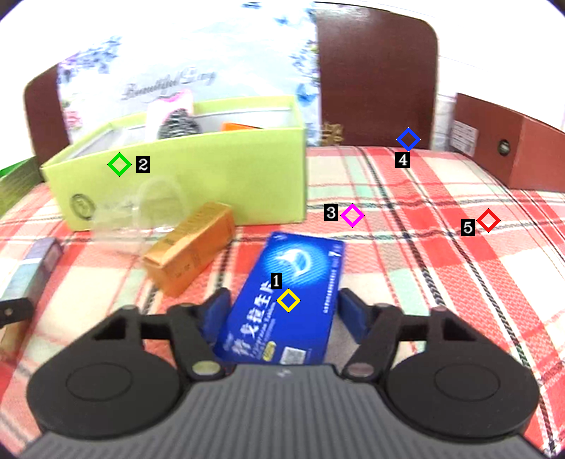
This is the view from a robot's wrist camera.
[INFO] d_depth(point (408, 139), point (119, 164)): 21.1 cm
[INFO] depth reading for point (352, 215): 24.2 cm
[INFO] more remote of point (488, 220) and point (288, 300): Point (488, 220)
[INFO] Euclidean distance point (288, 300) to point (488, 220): 24.9 cm
